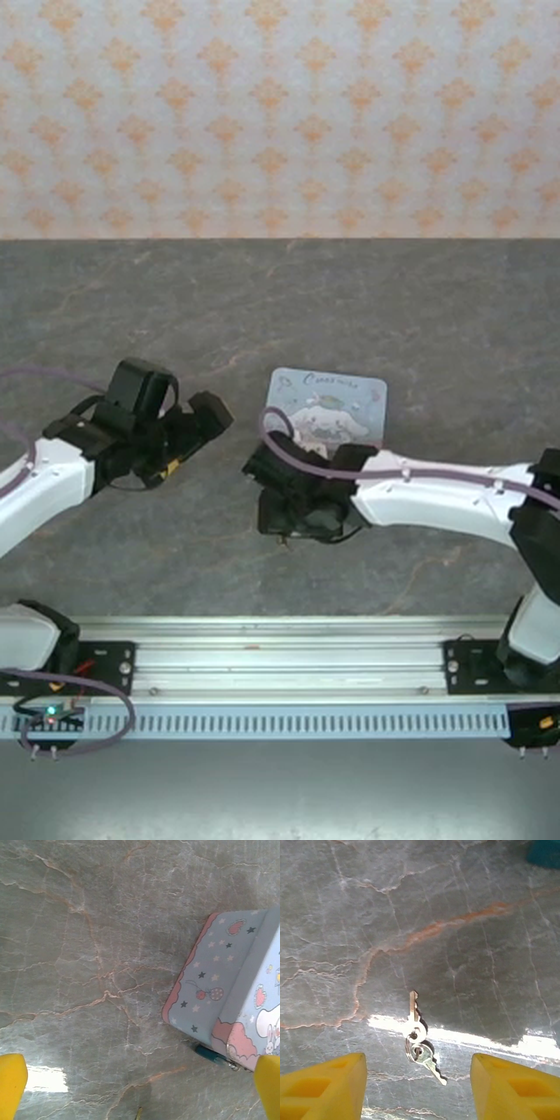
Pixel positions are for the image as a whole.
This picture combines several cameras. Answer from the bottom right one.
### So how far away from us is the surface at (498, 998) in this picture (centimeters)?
About 11.8 centimeters.

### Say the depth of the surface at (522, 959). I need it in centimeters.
About 11.1 centimeters.

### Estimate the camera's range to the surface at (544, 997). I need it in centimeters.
About 11.2 centimeters.

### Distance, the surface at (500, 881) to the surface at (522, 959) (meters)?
About 0.039 meters.

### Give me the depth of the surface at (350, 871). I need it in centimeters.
About 12.3 centimeters.

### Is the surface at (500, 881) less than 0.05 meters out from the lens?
No.

